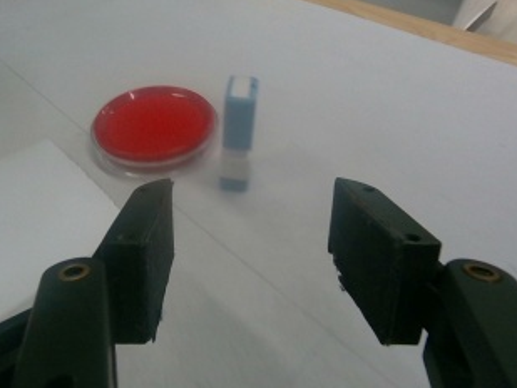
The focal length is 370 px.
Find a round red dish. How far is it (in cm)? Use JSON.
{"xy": [153, 124], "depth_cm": 22.8}
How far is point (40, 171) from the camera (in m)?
0.219
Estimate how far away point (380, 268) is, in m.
0.076
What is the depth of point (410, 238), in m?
0.071
